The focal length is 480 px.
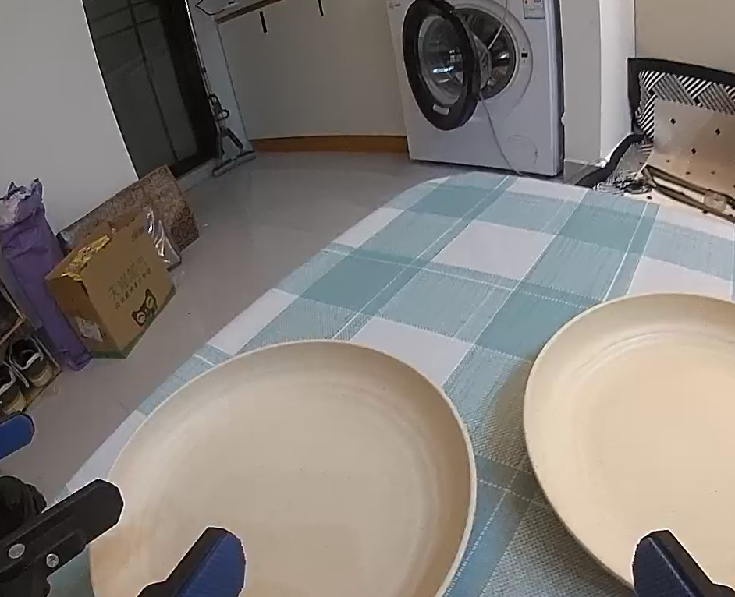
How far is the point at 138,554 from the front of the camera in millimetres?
201

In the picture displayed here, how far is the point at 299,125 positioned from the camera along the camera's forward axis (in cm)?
234.5

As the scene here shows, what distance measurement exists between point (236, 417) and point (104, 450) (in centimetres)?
11.1

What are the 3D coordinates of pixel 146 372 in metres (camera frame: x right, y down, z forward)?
(-0.589, 0.166, 1.159)

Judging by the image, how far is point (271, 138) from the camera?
8.284 ft

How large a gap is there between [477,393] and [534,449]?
2.65 inches

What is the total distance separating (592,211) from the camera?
39.5cm

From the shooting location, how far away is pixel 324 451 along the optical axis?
23.7 centimetres

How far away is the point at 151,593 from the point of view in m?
0.071

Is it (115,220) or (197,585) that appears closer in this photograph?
(197,585)

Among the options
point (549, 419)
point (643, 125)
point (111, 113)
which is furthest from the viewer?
point (643, 125)

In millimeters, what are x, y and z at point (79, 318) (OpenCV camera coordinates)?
(-825, 11, 1191)

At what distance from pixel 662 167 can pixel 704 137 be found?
275 mm

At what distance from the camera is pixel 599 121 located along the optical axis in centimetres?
136.8

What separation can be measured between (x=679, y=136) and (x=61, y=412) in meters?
2.381

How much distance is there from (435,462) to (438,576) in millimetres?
58

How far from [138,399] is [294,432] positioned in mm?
994

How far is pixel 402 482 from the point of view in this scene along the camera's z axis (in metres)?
0.208

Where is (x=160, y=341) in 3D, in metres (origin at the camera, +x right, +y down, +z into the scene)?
(-0.588, 0.096, 1.261)

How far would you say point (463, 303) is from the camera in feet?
1.037

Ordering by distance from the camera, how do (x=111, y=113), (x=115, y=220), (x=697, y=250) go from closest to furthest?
1. (x=697, y=250)
2. (x=115, y=220)
3. (x=111, y=113)

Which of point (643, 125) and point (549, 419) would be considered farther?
point (643, 125)
